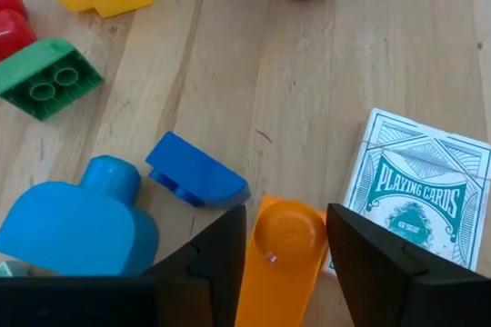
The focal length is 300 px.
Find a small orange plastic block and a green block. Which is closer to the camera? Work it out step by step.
Small orange plastic block: at (286, 245), depth ~ 10.7 cm
Green block: at (46, 76), depth ~ 17.2 cm
Compare the depths: 10.7 < 17.2
Closer: small orange plastic block
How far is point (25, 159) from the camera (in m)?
0.18
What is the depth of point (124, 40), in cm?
20.3
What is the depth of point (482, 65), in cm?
18.6
